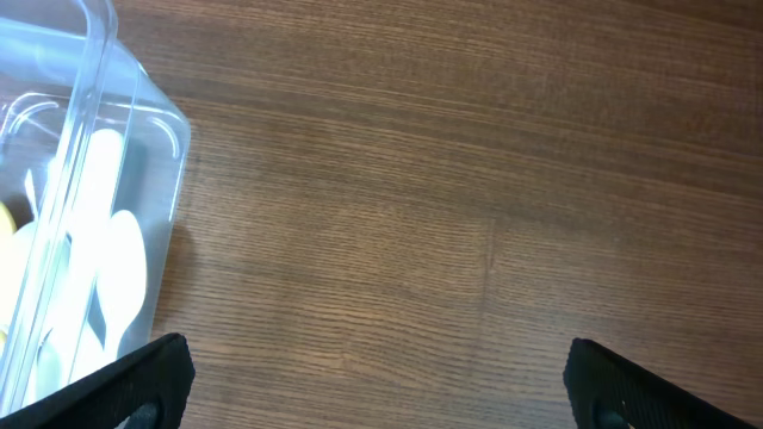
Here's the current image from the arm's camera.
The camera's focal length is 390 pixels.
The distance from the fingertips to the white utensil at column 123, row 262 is 16.9 cm.
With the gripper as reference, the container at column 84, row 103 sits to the left.
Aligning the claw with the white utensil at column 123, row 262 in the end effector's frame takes 13.3 cm left and 3.5 cm down.
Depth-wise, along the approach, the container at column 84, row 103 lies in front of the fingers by 6.3 cm.
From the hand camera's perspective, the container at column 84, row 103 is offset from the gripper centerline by 5.1 cm up.
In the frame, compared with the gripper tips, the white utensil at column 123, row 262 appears higher.
